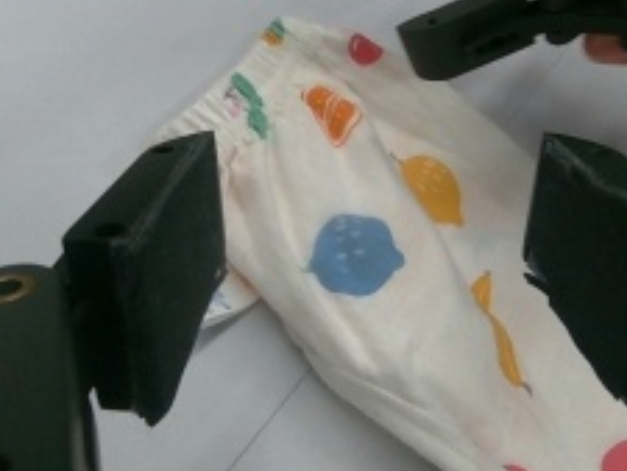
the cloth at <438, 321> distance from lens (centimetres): 19
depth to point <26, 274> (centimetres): 8
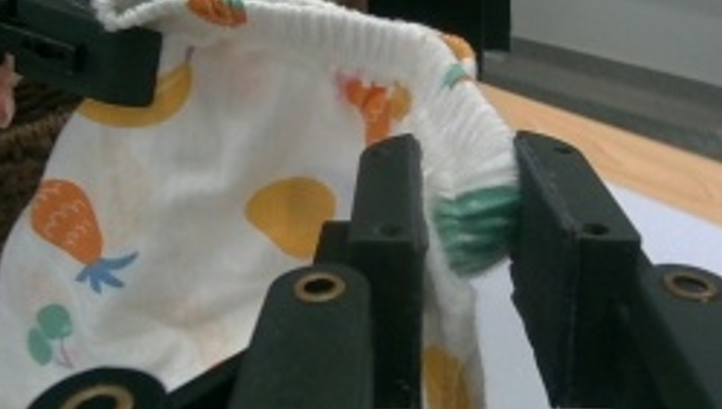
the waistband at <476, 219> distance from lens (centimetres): 10
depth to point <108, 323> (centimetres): 21
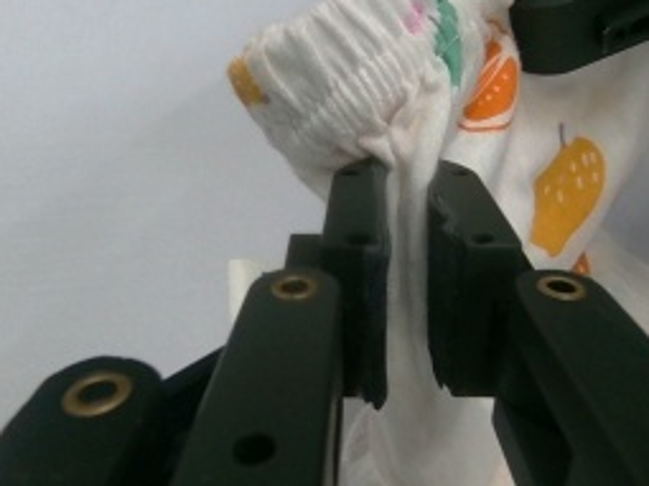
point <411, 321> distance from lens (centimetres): 10
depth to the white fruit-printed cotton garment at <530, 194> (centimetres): 14
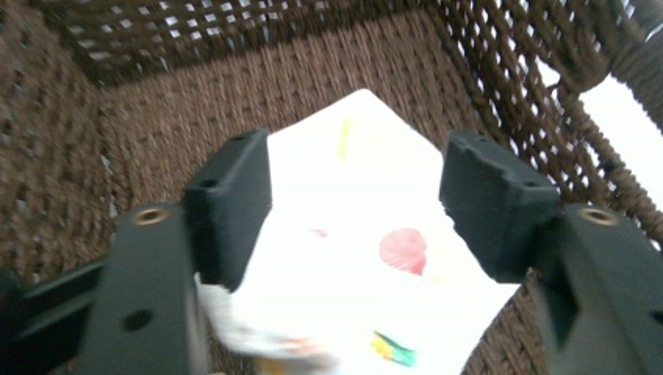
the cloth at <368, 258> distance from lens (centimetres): 20
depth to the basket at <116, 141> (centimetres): 21
